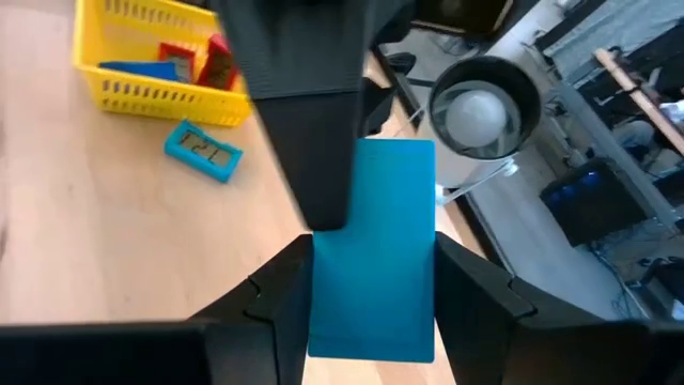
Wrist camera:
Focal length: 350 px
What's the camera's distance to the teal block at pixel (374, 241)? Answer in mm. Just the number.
92
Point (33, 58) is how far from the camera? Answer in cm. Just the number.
29.2
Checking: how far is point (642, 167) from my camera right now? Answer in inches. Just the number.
90.4
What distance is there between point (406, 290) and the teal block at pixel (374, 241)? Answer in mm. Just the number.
15
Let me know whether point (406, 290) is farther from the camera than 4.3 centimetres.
Yes
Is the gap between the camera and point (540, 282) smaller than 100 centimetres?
No
